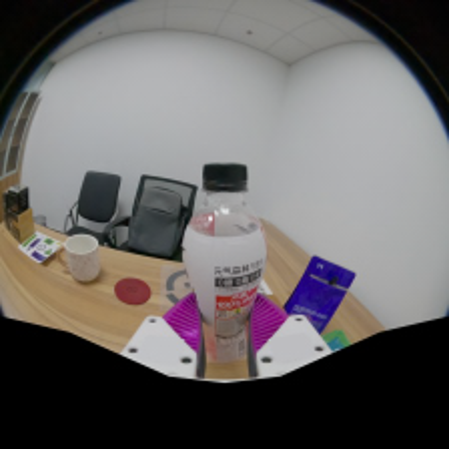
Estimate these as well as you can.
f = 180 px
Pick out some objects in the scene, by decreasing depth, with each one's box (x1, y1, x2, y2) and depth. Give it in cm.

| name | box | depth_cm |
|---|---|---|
| black office chair | [64, 170, 120, 245] | 108.5 |
| black office chair | [104, 174, 198, 261] | 100.3 |
| red round coaster | [114, 279, 150, 305] | 33.7 |
| blue package | [285, 257, 355, 333] | 31.4 |
| green package | [323, 331, 351, 351] | 28.1 |
| white mug | [60, 235, 100, 283] | 26.3 |

